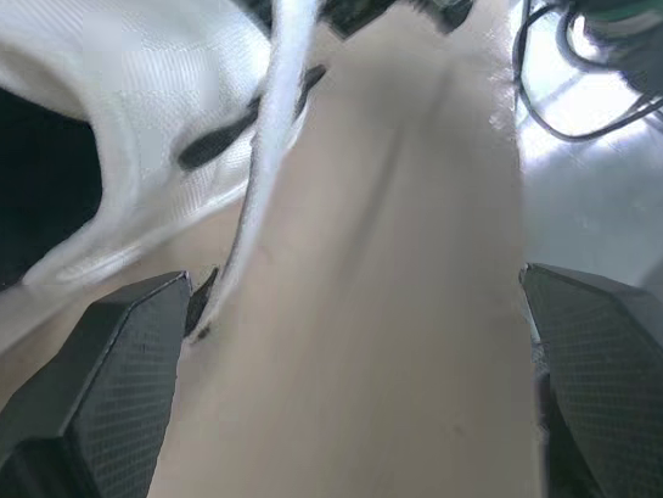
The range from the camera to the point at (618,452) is 3 inches.
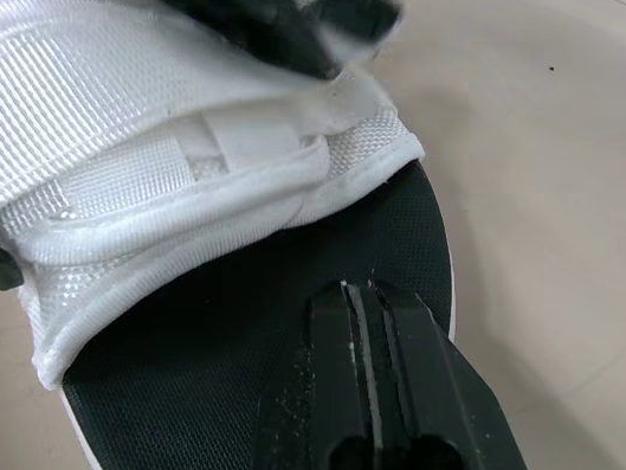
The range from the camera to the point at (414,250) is 4 inches.
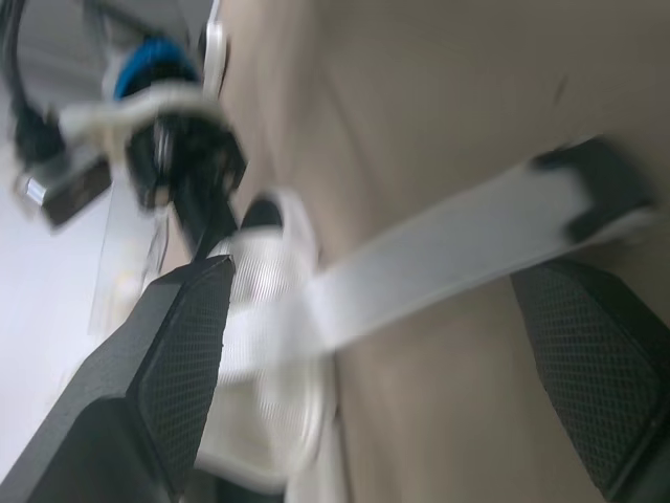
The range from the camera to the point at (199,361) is 3 inches.
